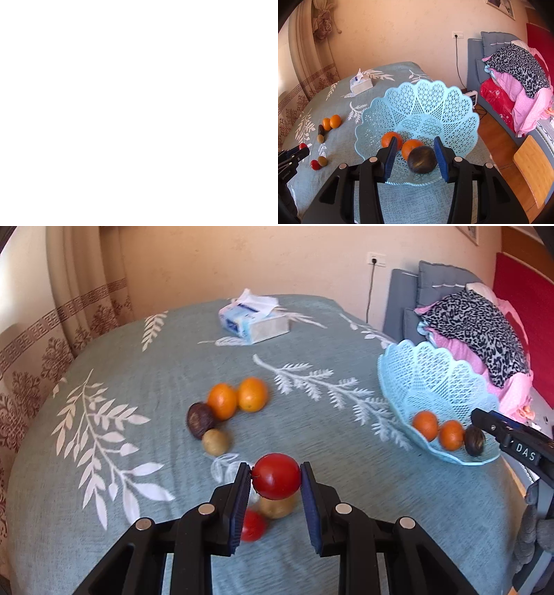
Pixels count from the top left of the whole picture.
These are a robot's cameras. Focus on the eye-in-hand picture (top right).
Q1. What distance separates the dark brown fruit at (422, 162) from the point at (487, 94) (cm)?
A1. about 130.3 cm

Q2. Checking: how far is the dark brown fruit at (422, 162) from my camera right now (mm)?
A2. about 119 mm

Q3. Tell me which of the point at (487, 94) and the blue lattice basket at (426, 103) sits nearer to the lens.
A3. the blue lattice basket at (426, 103)

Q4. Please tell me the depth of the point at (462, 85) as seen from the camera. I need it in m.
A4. about 1.479 m

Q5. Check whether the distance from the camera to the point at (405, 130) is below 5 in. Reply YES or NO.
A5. NO

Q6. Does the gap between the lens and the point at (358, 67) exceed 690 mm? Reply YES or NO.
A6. YES

